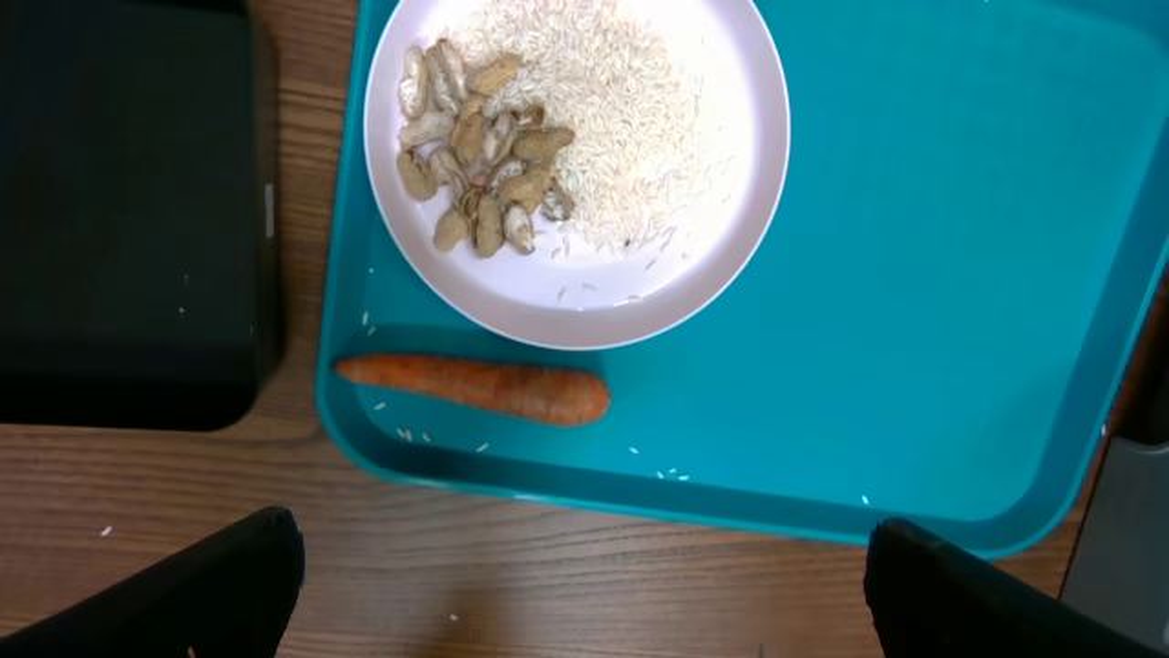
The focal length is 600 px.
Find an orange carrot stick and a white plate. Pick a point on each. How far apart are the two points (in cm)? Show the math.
Orange carrot stick: at (554, 395), depth ≈ 27.3 cm
White plate: at (590, 300), depth ≈ 29.0 cm
Offset across the image ≈ 4.7 cm
Depth offset = 29.0 - 27.3 = 1.7 cm
Total distance = √(offset across the image² + depth offset²) = √(4.7² + 1.7²) = 5.0 cm
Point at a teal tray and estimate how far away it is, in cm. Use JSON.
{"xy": [886, 382], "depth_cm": 32.0}
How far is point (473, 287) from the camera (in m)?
0.28
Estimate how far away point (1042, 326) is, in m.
0.32
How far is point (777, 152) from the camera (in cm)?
26.9
